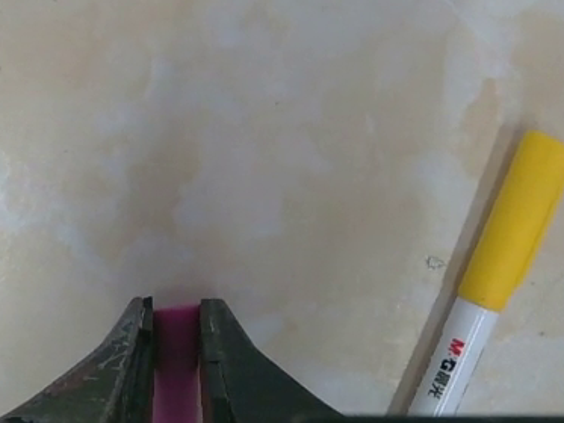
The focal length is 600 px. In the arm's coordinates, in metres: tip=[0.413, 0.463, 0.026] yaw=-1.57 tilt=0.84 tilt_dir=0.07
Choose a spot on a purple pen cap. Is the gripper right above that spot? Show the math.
Purple pen cap: at (176, 390)
Spot straight below the gripper: (181, 308)
Error right in the image ≈ 0.000 m
Error up in the image ≈ -0.019 m
Image right, in the arm's axes = (cos(yaw), sin(yaw)) = (cos(-1.57), sin(-1.57)) = (0.001, -1.000)
Image up, in the arm's axes = (-sin(yaw), cos(yaw)) = (1.000, 0.001)
Move = error right · image right + error up · image up = 0.000 · (0.001, -1.000) + (-0.019) · (1.000, 0.001) = (-0.019, 0.000) m
Target = tip + move = (0.413, 0.463) + (-0.019, 0.000) = (0.394, 0.463) m
Distance to move = √((-0.019)² + 0.000²) = 0.019 m
Lined up (within 0.02 m)? 0.019 < 0.02, so yes
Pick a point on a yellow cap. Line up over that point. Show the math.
Yellow cap: at (492, 268)
Spot straight below the gripper: (181, 308)
Error right in the image ≈ 0.074 m
Error up in the image ≈ 0.012 m
Image right, in the arm's axes = (cos(yaw), sin(yaw)) = (cos(-1.57), sin(-1.57)) = (0.001, -1.000)
Image up, in the arm's axes = (-sin(yaw), cos(yaw)) = (1.000, 0.001)
Move = error right · image right + error up · image up = 0.074 · (0.001, -1.000) + 0.012 · (1.000, 0.001) = (0.012, -0.074) m
Target = tip + move = (0.413, 0.463) + (0.012, -0.074) = (0.425, 0.389) m
Distance to move = √(0.012² + (-0.074)²) = 0.075 m
Lined up before the move (within 0.02 m)? 0.075 ≥ 0.02, so no
